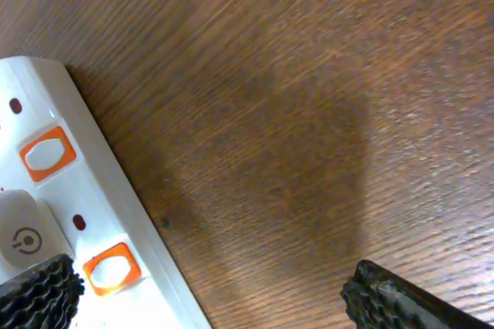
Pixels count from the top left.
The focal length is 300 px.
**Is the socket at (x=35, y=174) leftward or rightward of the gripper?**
left

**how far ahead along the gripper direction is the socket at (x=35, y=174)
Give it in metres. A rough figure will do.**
0.04 m

